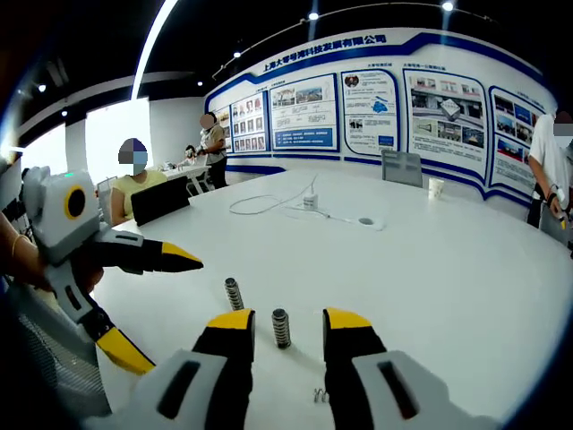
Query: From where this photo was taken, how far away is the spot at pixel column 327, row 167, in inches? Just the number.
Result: 95.2
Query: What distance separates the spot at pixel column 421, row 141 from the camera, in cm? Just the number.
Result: 148.4
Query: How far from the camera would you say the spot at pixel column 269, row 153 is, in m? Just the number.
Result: 3.033
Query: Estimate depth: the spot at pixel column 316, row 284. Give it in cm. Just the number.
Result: 26.3
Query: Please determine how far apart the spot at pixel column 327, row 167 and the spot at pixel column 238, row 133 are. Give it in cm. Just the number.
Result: 206.5
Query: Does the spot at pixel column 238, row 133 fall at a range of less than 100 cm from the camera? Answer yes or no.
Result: No
